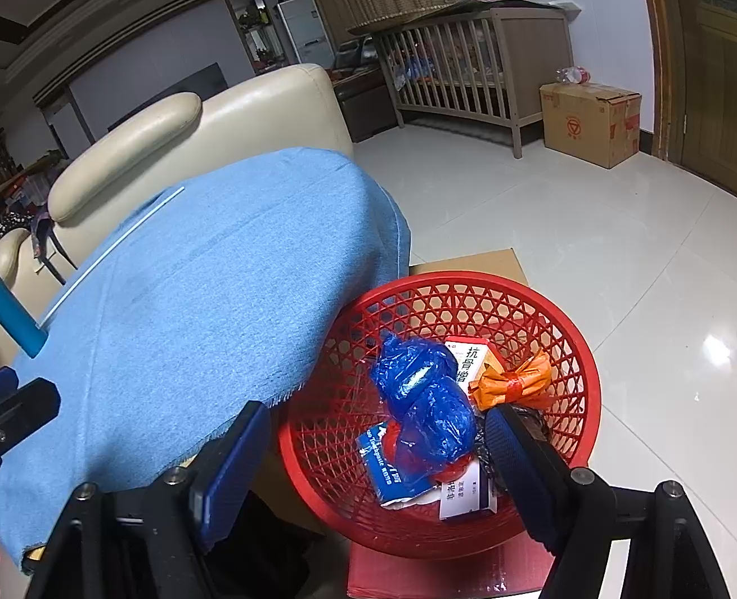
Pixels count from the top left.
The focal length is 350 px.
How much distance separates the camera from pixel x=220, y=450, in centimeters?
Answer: Looks like 8.4 centimeters.
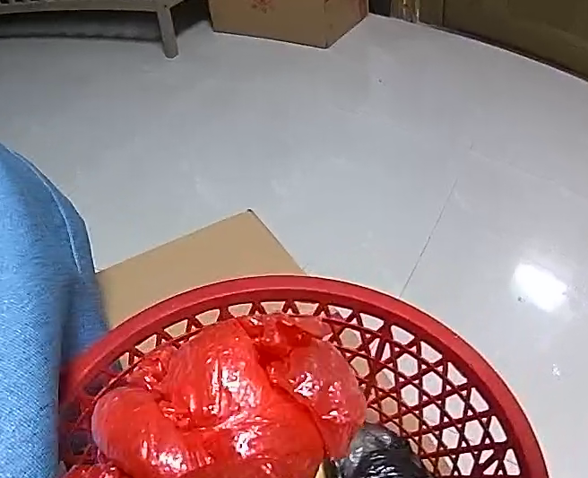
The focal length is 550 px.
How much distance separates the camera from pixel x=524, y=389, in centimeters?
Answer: Looks like 89.0 centimeters.
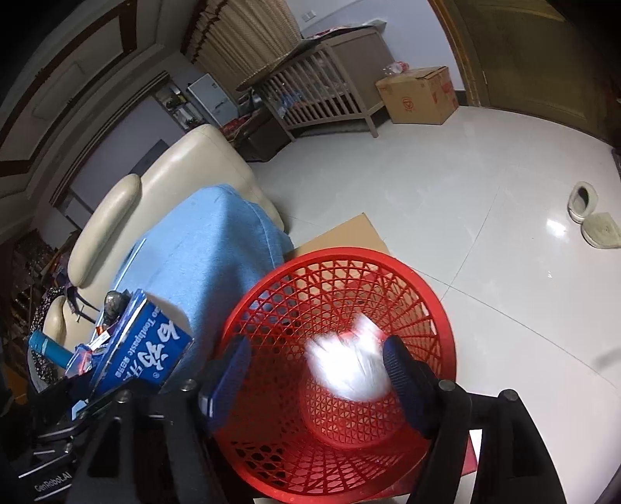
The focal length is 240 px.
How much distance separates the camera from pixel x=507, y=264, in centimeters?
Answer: Looks like 62.2 centimeters.
